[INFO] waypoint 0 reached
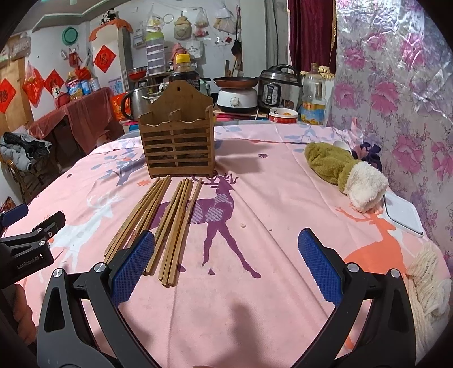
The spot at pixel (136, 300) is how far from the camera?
13.7 cm
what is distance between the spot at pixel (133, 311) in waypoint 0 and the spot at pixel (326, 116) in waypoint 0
82.4 cm
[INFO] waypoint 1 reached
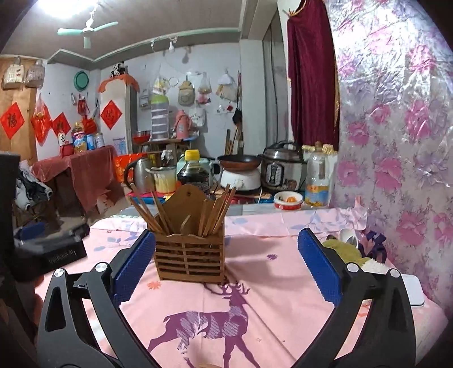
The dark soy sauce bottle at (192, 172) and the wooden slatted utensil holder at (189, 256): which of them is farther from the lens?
the dark soy sauce bottle
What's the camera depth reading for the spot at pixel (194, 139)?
218.8 cm
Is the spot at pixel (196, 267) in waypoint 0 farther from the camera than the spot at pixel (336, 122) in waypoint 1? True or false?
false
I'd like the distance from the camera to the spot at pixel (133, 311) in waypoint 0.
12.5 cm
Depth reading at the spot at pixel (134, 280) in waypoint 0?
7.2 cm
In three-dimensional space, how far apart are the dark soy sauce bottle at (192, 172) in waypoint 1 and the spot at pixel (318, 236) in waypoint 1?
40.6 cm
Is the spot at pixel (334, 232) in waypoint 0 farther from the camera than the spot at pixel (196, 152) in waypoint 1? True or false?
false
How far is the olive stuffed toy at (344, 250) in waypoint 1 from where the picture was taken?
29.5 cm
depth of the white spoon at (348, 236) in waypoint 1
39.7 cm
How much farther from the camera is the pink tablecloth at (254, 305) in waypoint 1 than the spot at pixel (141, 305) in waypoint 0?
11.1 cm
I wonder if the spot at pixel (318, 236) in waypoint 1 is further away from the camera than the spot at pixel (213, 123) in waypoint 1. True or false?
false
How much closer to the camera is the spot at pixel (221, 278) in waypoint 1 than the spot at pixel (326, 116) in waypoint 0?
30.5 cm
